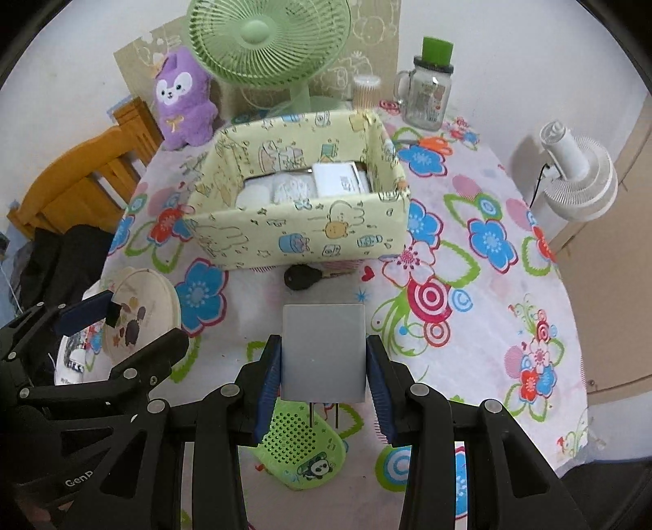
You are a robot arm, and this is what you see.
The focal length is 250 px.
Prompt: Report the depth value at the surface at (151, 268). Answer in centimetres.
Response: 28.5 centimetres from the camera.

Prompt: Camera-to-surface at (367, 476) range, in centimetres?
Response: Its depth is about 17.4 centimetres.

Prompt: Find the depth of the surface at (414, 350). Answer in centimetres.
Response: Somewhere near 22.5 centimetres.

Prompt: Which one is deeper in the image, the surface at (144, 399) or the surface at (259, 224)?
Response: The more distant is the surface at (259, 224).

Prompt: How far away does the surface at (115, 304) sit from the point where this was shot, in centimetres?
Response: The surface at (115, 304) sits about 13.2 centimetres away.

